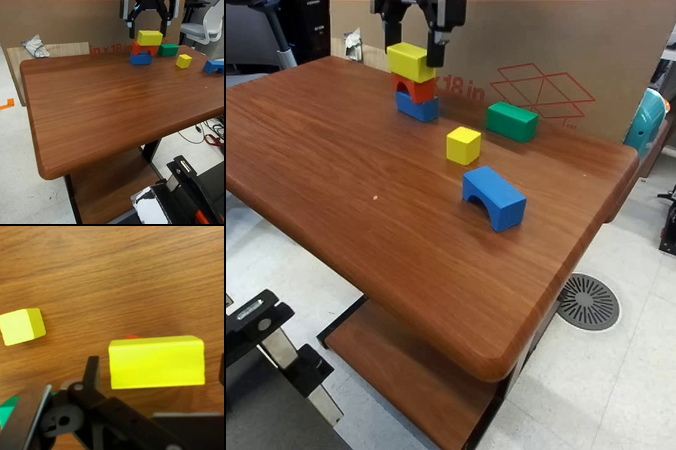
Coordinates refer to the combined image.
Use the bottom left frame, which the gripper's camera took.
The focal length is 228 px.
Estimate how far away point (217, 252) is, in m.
0.216
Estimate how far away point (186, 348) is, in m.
0.153
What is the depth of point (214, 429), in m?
0.088
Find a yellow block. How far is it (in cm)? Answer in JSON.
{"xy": [156, 362], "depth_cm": 15.7}
